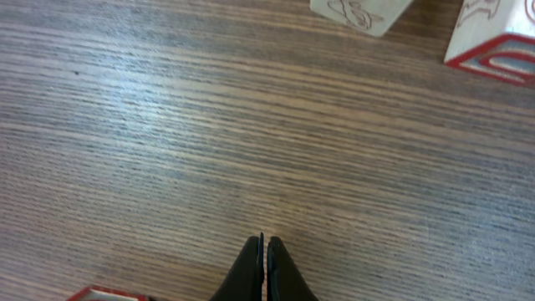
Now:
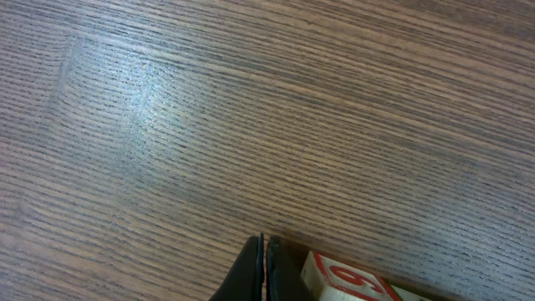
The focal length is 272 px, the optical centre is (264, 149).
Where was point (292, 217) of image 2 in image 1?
[87, 252]
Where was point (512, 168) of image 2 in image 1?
[277, 187]
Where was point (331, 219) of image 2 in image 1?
[120, 251]
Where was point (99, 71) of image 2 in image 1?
out of view
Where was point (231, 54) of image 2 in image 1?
[17, 111]
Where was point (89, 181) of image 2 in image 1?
out of view
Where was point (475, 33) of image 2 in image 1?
[227, 59]
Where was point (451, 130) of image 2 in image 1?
[216, 157]
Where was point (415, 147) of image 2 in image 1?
[184, 177]
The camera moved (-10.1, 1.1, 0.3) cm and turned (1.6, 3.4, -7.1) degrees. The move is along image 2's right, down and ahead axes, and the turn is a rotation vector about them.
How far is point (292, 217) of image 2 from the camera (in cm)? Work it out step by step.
Match in image 1: (87, 252)
Lens distortion: small
Without the rotation = (87, 252) rotated by (-1.6, -3.4, 7.1) degrees = (48, 240)
Disparity in x = 48 − 292 = -244 px
Pixels from centre = 48 − 264 = -216 px
Depth = (focal length × move right − pixels from centre × move ahead) / disparity = (272 × (-10.1) − (-216) × 0.3) / (-244) = (-2747.2 − (-64.8)) / (-244) = -2682.4 / (-244) = 11.0 cm
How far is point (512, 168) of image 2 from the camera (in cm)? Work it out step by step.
Match in image 1: (277, 187)
Lens distortion: small
Without the rotation = (277, 187) rotated by (-1.6, -3.4, 7.1) degrees = (256, 195)
Disparity in x = 256 − 512 = -256 px
Pixels from centre = 256 − 264 = -8 px
Depth = (focal length × move right − pixels from centre × move ahead) / disparity = (272 × (-10.1) − (-8) × 0.3) / (-256) = (-2747.2 − (-2.4)) / (-256) = -2744.8 / (-256) = 10.7 cm
